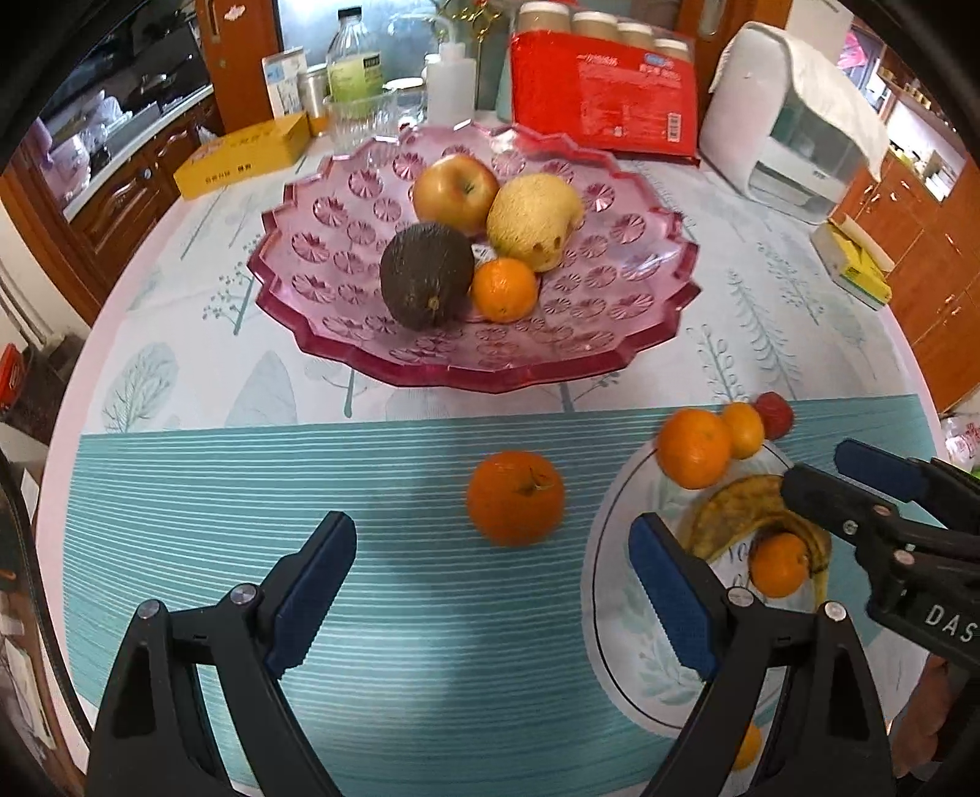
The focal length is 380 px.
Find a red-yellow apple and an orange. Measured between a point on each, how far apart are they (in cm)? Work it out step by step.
Red-yellow apple: pixel (454, 192), depth ≈ 22.4 cm
Orange: pixel (515, 493), depth ≈ 15.7 cm
Difference in the image plane ≈ 18.9 cm
Depth difference = 22.4 − 15.7 = 6.7 cm
Total distance = √(difference in the image plane² + depth difference²) = √(18.9² + 6.7²) = 20.1 cm
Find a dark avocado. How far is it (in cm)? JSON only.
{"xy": [427, 264], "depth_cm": 18.7}
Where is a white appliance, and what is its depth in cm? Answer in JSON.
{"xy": [743, 144], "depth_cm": 33.0}
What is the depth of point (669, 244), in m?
0.204
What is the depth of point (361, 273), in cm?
23.2
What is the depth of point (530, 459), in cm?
16.7
